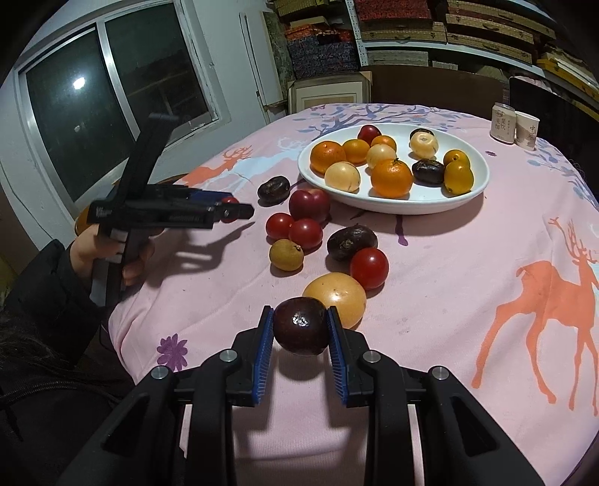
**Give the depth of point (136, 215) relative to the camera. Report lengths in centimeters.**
I'd estimate 15.5 cm.

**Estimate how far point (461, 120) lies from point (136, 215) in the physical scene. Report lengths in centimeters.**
Roughly 70.5 cm in a straight line.

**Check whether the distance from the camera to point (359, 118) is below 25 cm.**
No

